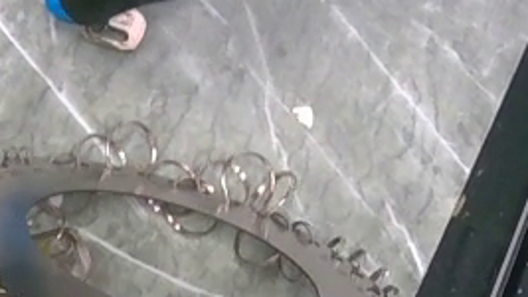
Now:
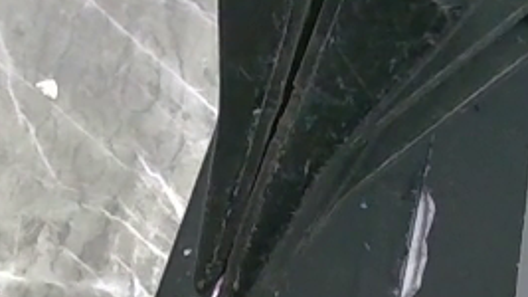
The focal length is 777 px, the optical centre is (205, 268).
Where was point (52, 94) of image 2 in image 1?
[307, 122]
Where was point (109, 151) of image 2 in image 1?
[358, 193]
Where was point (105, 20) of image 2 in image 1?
[367, 55]
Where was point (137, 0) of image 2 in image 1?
[399, 39]
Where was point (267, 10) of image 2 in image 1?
moved
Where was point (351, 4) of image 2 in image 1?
moved
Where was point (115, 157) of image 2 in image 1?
[363, 200]
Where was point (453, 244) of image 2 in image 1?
out of view
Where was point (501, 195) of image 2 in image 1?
out of view
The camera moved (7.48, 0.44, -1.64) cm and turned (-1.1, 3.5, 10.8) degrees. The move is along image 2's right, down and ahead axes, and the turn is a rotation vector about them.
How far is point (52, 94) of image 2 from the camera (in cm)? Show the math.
Same point in image 1: (307, 122)
Lens distortion: small
Corrected for the turn = (307, 122) rotated by (1.1, -3.5, -10.8) degrees = (229, 95)
Shift in x = 229 - 52 = 177 px
Pixels from centre = 229 - 205 = 24 px
Depth = (focal length * move right - pixels from centre * move ahead) / shift = (777 * 7.48 - 24 * (-1.64)) / 177 = (5811.96 - (-39.36)) / 177 = 5851.32 / 177 = 33.1 cm
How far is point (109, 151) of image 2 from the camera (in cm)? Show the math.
Same point in image 1: (358, 193)
Lens distortion: small
Corrected for the turn = (358, 193) rotated by (1.1, -3.5, -10.8) degrees = (292, 156)
Shift in x = 292 - 109 = 183 px
Pixels from centre = 292 - 205 = 87 px
Depth = (focal length * move right - pixels from centre * move ahead) / shift = (777 * 7.48 - 87 * (-1.64)) / 183 = (5811.96 - (-142.68)) / 183 = 5954.64 / 183 = 32.5 cm
